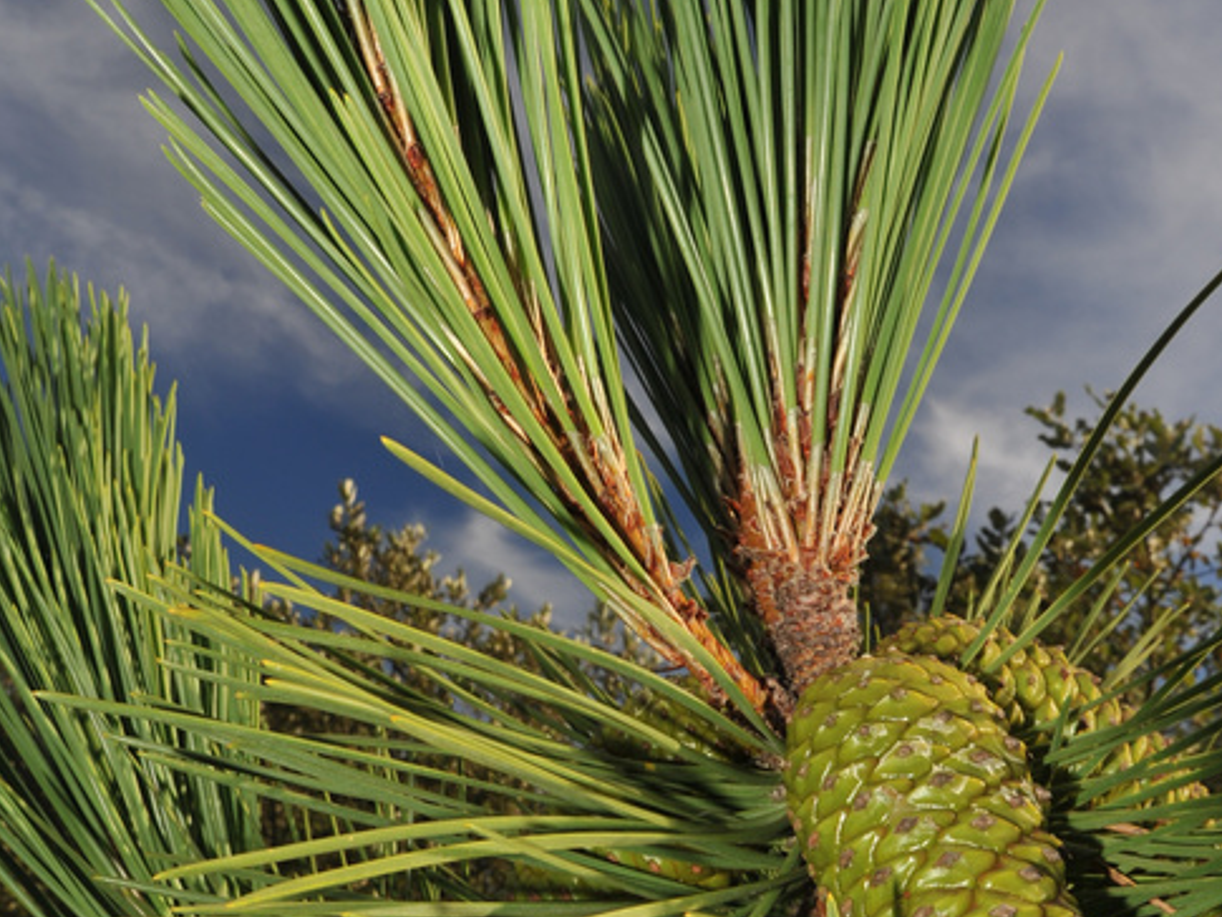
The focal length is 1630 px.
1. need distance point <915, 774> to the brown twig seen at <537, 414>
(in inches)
4.5
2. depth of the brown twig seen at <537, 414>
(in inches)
13.5
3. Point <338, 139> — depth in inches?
13.1
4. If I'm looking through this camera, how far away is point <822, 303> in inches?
14.5
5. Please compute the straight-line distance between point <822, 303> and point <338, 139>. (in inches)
4.4
